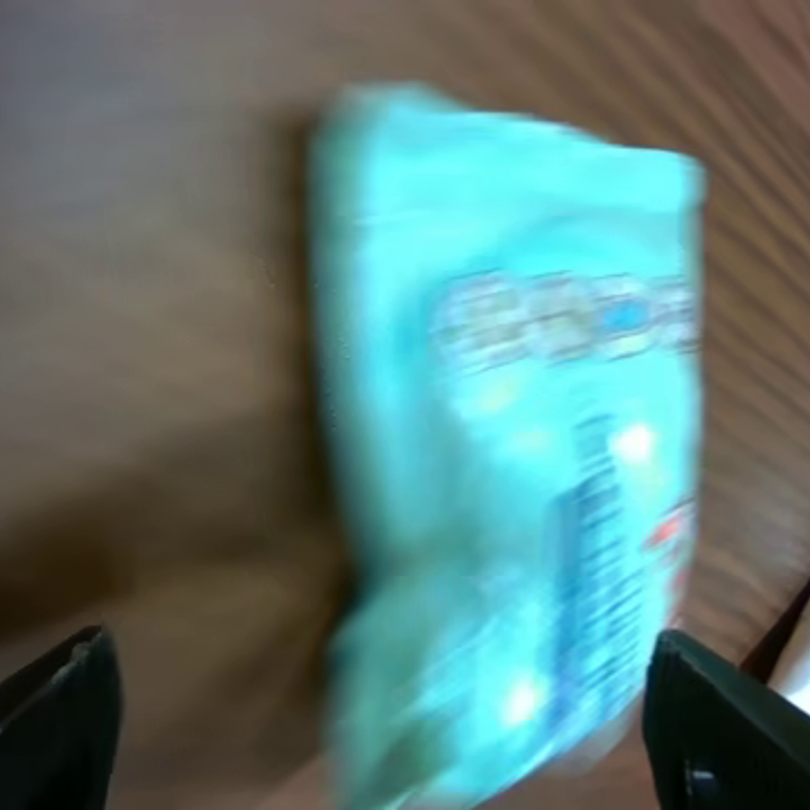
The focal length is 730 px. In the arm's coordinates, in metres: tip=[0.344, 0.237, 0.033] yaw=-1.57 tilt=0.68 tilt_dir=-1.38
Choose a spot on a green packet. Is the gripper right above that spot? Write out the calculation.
Green packet: at (507, 228)
Where the gripper would land: (244, 555)
Offset right in the image ≈ 0.050 m
Offset up in the image ≈ 0.052 m
Image right, in the arm's axes = (cos(yaw), sin(yaw)) = (cos(-1.57), sin(-1.57)) = (0.001, -1.000)
Image up, in the arm's axes = (-sin(yaw), cos(yaw)) = (1.000, 0.001)
Move = offset right × image right + offset up × image up = 0.050 × (0.001, -1.000) + 0.052 × (1.000, 0.001) = (0.052, -0.050) m
New position = tip + move = (0.344, 0.237) + (0.052, -0.050) = (0.396, 0.187) m
Length of the move = √(0.052² + (-0.050)²) = 0.072 m
Lined up (within 0.02 m)? 0.072 ≥ 0.02, so no
